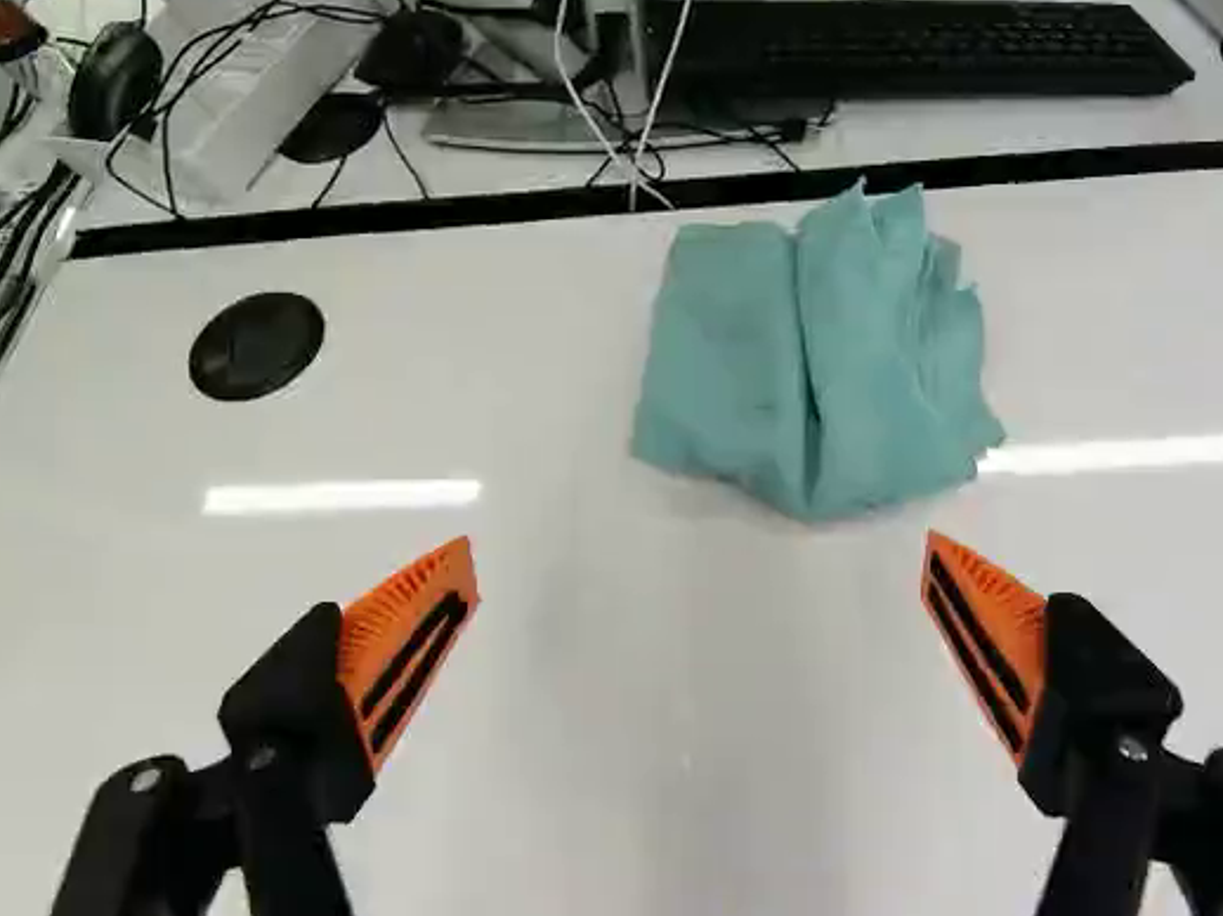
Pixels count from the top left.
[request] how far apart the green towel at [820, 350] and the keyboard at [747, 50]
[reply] About 28.4 cm apart.
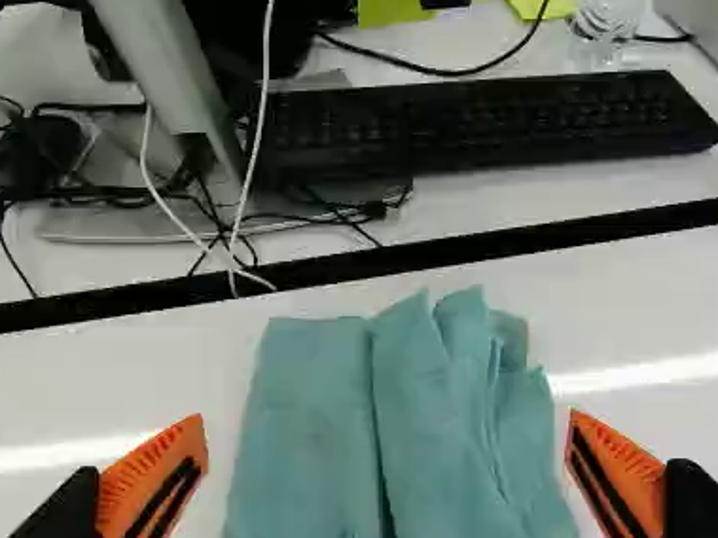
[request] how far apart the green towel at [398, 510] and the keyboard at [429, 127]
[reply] About 32.5 cm apart.
